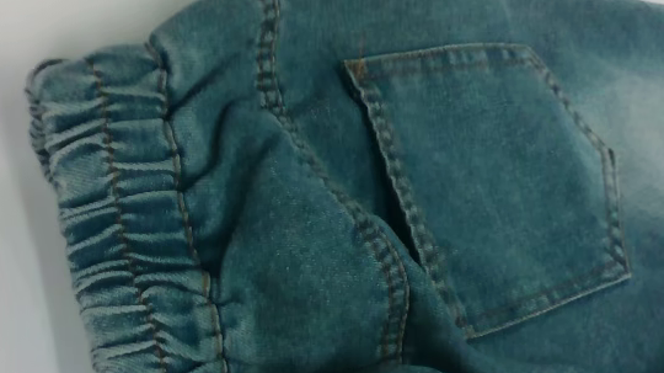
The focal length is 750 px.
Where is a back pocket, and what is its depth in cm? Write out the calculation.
Location: (501, 177)
Endpoints: (454, 46), (555, 306)
Span in the image = √((555 - 454)² + (306 - 46)²) = 279 px
Actual span ≈ 12.0 cm
Depth = focal length · actual span / span in the image = 750 · 12.0 / 279 = 32.3 cm
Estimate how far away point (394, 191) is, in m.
0.289
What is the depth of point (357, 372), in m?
0.250
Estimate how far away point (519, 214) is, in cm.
31.5
